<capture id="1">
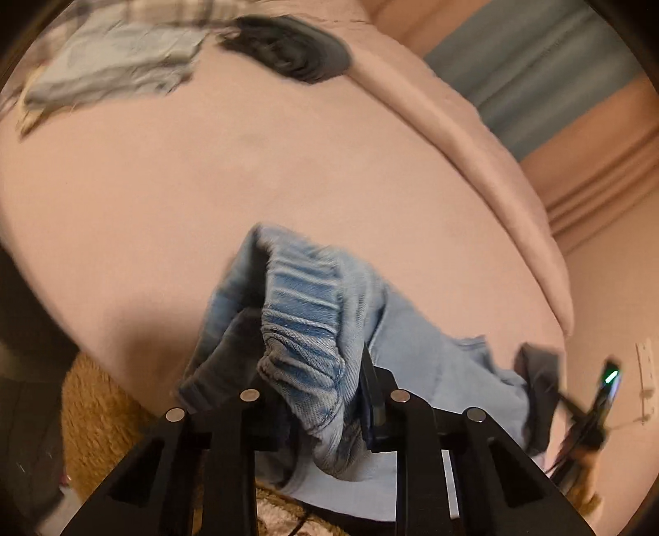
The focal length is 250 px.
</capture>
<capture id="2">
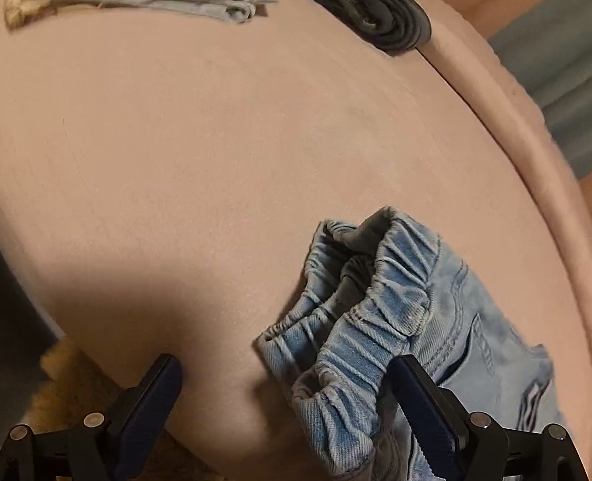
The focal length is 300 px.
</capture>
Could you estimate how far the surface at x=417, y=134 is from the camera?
roughly 274 millimetres
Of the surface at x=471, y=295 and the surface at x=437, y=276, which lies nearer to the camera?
the surface at x=437, y=276
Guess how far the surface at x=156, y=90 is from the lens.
roughly 146 millimetres
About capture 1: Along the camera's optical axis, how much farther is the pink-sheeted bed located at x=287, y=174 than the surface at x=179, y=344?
roughly 107 millimetres
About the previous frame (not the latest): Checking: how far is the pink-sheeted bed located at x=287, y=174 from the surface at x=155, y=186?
roughly 136 millimetres
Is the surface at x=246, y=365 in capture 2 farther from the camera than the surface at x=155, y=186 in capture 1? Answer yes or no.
no
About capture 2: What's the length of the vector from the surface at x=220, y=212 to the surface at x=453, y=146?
roughly 307 millimetres
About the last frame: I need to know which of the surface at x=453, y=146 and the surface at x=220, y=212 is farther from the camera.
the surface at x=453, y=146
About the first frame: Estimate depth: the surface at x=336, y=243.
roughly 245 millimetres
